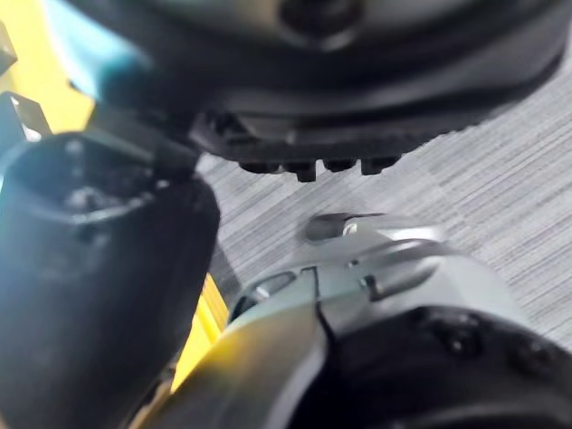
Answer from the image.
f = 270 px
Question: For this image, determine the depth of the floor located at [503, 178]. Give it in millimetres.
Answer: Estimated at 588 millimetres.

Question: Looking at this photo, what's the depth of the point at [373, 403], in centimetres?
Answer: Close to 6.2 centimetres.

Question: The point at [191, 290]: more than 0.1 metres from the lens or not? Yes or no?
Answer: no

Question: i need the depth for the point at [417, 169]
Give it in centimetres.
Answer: Roughly 62.3 centimetres.

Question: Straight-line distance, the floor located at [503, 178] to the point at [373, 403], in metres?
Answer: It's about 0.702 metres.

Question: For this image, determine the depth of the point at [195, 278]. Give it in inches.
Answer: About 2.9 inches from the camera.

